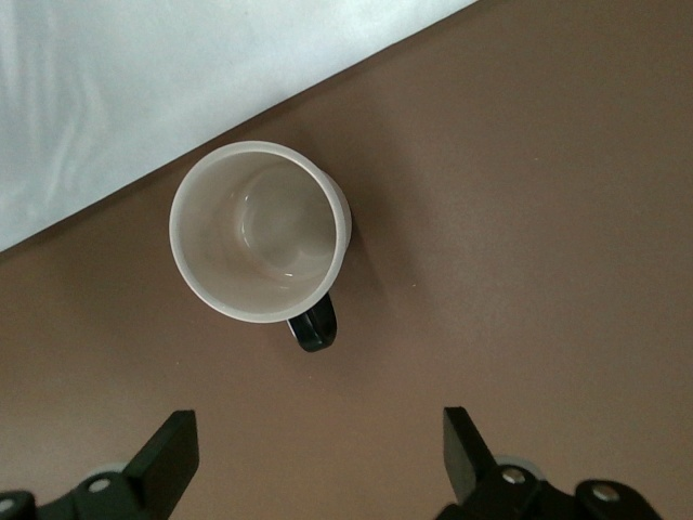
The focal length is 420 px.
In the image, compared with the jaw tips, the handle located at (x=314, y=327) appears higher.
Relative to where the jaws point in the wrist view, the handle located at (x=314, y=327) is 12 millimeters up.
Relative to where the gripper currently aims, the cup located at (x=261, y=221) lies 51 millimeters left and 72 millimeters up.
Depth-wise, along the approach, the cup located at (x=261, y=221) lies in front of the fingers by 150 millimeters.
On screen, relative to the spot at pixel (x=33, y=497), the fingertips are higher.
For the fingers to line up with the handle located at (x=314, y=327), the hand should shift 8 millimeters left.
